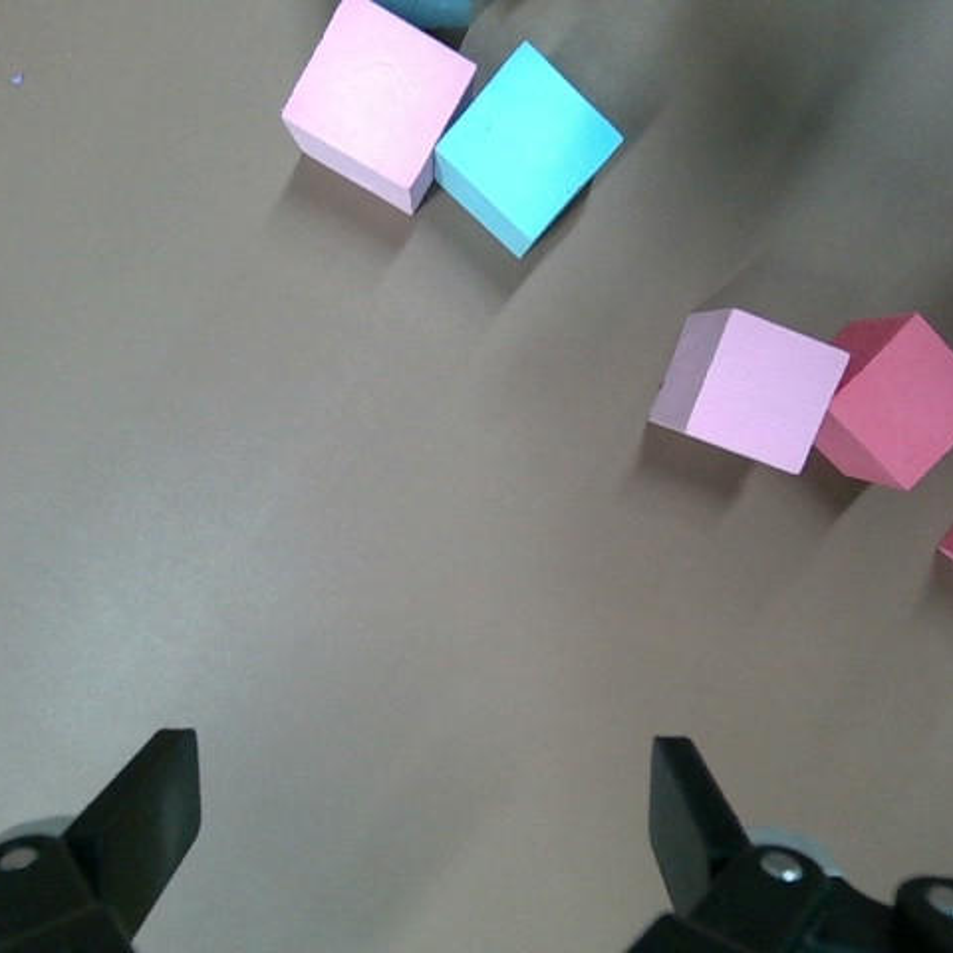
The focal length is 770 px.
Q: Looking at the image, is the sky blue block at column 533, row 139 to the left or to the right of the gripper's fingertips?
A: Right.
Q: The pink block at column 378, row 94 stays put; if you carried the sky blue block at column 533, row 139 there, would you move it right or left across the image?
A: Left.
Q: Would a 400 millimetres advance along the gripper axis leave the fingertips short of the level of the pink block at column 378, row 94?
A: No.
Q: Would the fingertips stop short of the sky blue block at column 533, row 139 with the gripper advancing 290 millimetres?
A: No.
